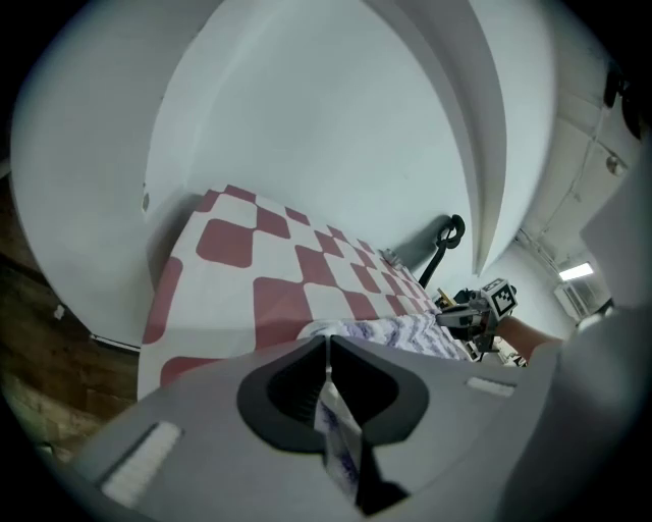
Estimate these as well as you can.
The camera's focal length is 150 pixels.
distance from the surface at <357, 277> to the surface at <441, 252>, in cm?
58.4 cm
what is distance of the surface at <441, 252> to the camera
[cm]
62.8 cm
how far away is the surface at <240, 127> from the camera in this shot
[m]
0.239 m
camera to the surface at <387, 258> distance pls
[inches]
21.9 in
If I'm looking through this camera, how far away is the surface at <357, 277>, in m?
0.312 m
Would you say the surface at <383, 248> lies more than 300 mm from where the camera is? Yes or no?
yes
